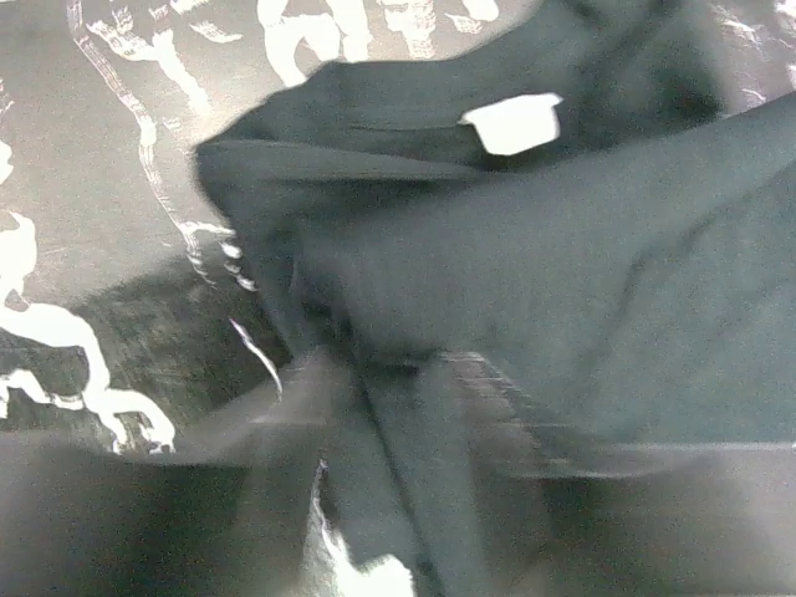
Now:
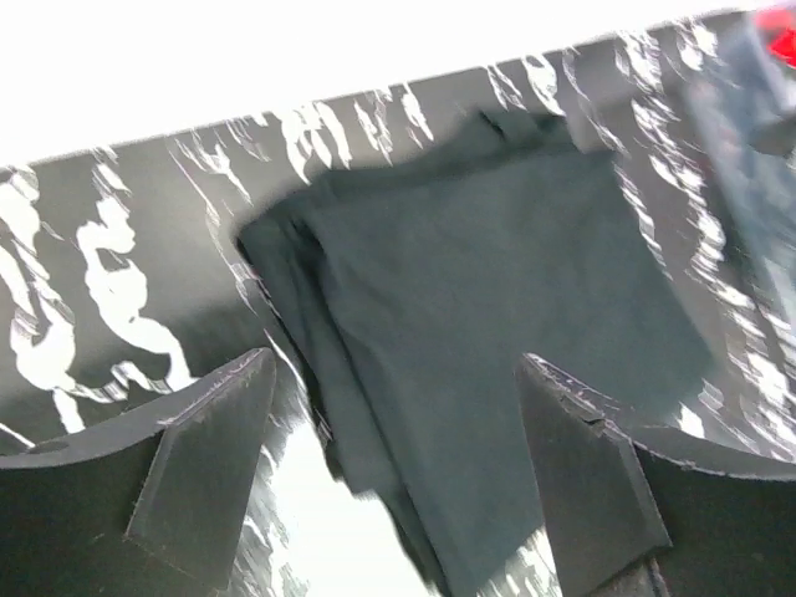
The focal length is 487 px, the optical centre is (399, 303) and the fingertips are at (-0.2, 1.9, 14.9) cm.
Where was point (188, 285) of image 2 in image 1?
[102, 239]
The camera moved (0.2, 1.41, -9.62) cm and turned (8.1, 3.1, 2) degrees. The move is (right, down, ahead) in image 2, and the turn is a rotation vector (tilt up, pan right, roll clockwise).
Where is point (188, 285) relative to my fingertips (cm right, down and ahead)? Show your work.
Same point in image 1: (102, 239)
Lens distortion: small
Without the rotation = (102, 239) rotated by (-8.1, -3.1, -2) degrees = (66, 318)
Shift in x = 66 − 188 = -122 px
Pixels from centre = 66 − 399 = -333 px
Depth = (focal length × move right − pixels from centre × move ahead) / shift = (487 × 0.2 − (-333) × (-9.62)) / (-122) = (97.4 − 3203.46) / (-122) = -3106.06 / (-122) = 25.5 cm
Right of the camera = (x − centre x) × depth / focal length = (188 − 399) × 25.5 / 487 = -11.0 cm
Down from the camera = (y − centre y) × depth / focal length = (285 − 303) × 25.5 / 487 = -0.9 cm
Offset = (right, down, depth) − fingertips = (-11.0, -0.9, 25.5) − (-0.2, 1.9, 14.9) = (-10.8, -2.8, 10.6) cm
If I closed now, would that point be between the fingertips? no
